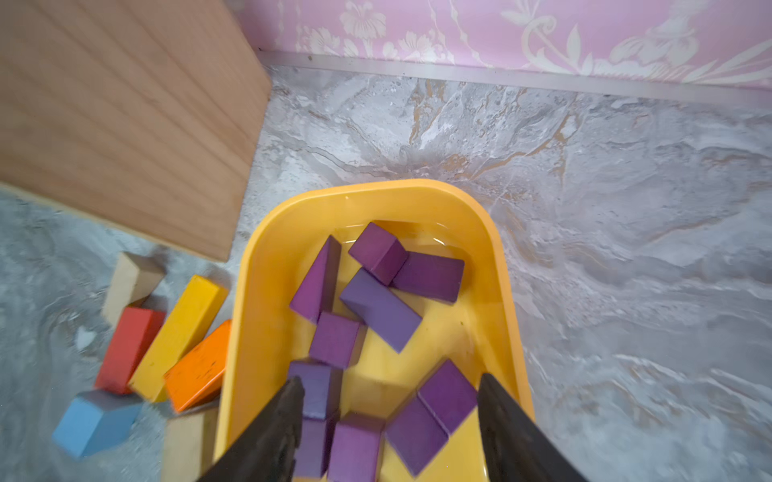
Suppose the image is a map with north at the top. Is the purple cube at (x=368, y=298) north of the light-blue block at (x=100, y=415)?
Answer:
Yes
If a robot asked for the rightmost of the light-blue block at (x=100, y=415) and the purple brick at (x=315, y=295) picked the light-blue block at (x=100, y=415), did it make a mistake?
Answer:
Yes
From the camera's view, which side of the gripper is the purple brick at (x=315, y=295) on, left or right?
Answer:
Left
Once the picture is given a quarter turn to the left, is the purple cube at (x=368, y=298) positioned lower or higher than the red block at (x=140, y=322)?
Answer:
Higher
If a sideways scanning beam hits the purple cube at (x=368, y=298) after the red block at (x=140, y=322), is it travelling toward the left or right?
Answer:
Right
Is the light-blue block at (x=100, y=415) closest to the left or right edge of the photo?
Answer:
Left
